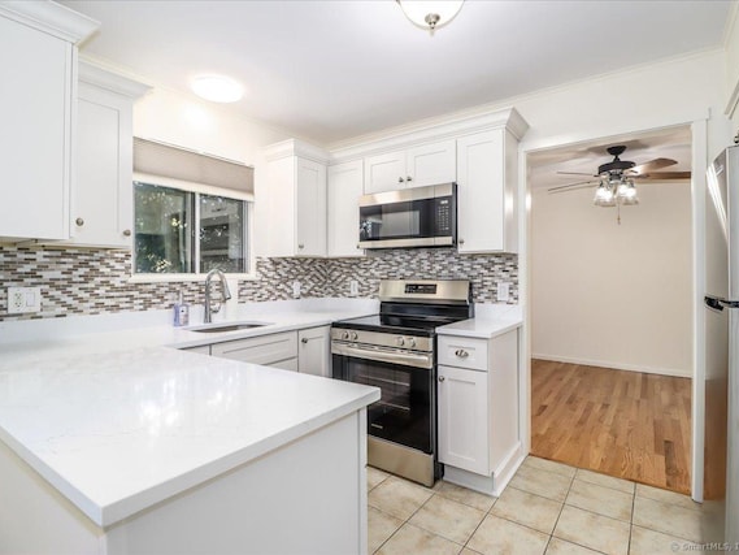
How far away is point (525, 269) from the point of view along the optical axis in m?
2.74

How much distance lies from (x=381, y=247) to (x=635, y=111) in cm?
176

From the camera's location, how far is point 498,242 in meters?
2.55

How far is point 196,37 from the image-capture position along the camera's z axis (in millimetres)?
2053

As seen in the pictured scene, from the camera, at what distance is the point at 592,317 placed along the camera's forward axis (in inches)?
202

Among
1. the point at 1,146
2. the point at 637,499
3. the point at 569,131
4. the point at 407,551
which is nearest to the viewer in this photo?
the point at 1,146

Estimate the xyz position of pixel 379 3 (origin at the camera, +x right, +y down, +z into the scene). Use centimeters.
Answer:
(5, -121, 180)

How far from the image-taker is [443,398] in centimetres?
237

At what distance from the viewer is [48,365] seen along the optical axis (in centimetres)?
141

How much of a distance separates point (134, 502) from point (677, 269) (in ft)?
18.2

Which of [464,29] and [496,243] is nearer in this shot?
[464,29]

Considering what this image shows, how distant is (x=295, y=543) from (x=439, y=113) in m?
2.88

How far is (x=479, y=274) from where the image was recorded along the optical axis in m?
2.91

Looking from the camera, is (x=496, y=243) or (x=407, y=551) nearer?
(x=407, y=551)

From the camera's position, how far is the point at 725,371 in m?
1.38

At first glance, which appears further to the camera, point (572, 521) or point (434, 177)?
point (434, 177)

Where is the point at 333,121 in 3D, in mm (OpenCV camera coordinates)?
(-281, -1210, 3181)

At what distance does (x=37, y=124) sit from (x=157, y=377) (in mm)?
1107

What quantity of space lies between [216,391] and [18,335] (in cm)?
154

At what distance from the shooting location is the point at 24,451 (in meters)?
0.76

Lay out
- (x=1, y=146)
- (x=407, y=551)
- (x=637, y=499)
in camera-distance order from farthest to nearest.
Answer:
1. (x=637, y=499)
2. (x=407, y=551)
3. (x=1, y=146)

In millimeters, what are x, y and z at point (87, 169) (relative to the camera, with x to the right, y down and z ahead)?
(-1339, -512, 1953)

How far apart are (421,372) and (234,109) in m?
2.22
